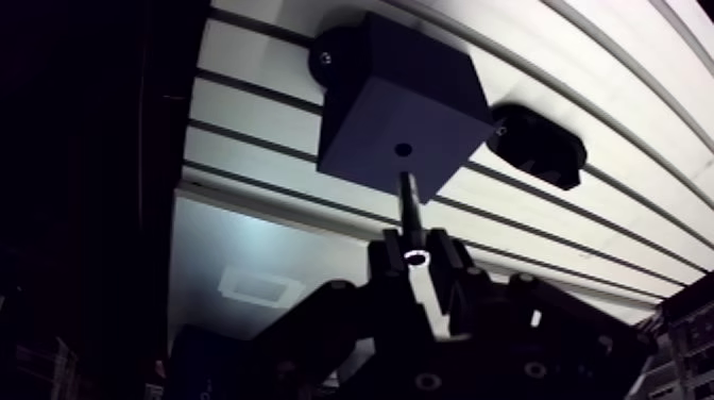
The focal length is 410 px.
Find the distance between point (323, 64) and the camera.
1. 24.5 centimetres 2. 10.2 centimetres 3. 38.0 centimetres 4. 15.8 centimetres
1.

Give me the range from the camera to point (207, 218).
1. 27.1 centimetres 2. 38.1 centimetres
2.

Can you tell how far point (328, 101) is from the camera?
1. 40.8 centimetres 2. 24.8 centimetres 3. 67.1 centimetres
2.

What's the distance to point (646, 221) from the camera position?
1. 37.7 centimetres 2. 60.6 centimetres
1.

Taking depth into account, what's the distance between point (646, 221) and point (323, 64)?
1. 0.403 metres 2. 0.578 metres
1.

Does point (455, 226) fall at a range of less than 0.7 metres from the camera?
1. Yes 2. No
1.

